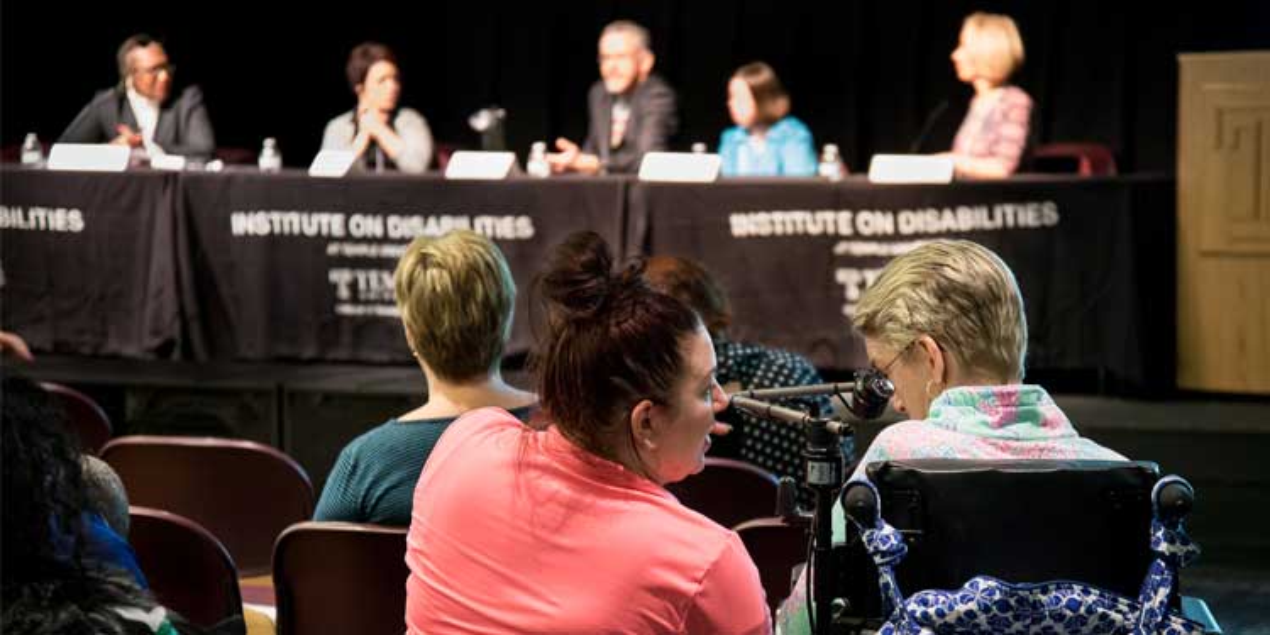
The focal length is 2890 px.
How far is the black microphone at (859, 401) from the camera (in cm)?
342.9
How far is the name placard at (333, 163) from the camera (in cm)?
961.6
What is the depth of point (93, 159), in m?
9.924
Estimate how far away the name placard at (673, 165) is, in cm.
919.4
